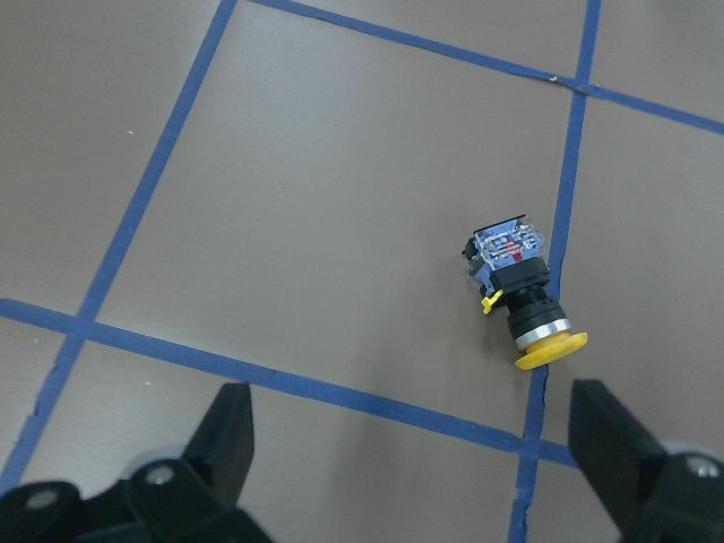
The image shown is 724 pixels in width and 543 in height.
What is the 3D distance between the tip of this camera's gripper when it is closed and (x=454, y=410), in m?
0.129

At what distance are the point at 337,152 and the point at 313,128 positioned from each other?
2.2cm

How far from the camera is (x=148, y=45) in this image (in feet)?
1.092

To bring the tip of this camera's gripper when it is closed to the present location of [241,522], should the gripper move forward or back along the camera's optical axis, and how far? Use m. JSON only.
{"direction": "back", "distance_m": 0.079}

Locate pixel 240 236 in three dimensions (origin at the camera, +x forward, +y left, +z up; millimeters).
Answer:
(298, 74, 18)

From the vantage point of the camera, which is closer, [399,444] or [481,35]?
[399,444]

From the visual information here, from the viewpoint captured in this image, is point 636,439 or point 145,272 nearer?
point 636,439

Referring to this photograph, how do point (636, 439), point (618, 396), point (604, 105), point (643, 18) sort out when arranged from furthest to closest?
point (643, 18), point (604, 105), point (618, 396), point (636, 439)

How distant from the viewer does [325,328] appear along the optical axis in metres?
0.286

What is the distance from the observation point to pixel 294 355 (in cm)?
27.9

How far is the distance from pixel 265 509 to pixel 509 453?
0.126 m

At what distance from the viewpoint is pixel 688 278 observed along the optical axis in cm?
32.0

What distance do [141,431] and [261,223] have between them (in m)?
0.125

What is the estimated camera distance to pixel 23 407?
0.841 feet

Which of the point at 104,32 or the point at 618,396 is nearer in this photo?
the point at 618,396

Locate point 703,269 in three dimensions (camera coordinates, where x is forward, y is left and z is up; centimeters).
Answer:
(32.4, -20.3, 0.0)

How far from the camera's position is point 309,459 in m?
0.263

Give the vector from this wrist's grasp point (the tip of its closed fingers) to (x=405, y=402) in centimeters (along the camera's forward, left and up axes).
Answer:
(11.8, -0.6, -3.1)

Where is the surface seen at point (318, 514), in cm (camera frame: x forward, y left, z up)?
(25.5, 2.5, -11.8)

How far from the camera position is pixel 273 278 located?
0.292 m

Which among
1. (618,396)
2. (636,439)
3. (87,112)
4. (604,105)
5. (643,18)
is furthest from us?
(643,18)

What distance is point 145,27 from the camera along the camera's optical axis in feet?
1.106

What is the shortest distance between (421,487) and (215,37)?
296 mm

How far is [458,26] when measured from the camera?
0.365 metres

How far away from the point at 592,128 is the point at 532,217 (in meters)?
0.083

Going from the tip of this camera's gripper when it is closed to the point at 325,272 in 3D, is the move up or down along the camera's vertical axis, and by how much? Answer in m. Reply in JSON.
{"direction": "up", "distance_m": 0.037}

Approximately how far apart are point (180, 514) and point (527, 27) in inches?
15.03
